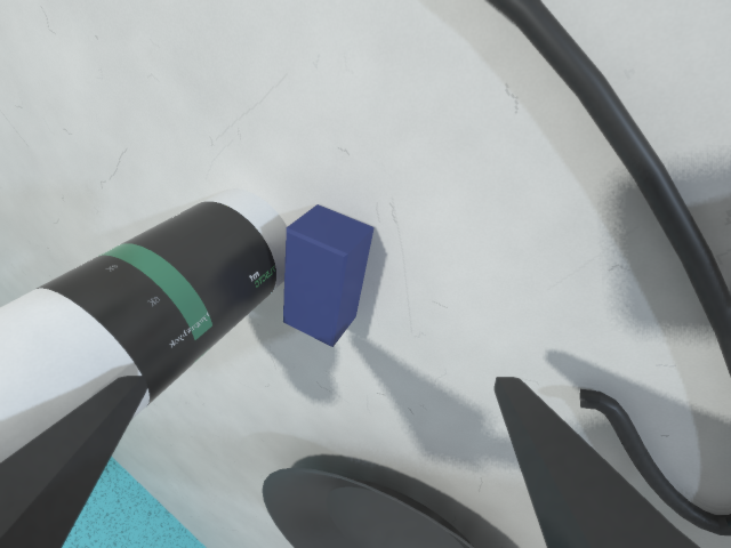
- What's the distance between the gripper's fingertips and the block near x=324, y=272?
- Roughly 4.8 centimetres.
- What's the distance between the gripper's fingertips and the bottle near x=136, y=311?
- Roughly 6.2 centimetres.
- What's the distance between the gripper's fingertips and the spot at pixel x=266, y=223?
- Roughly 8.4 centimetres.
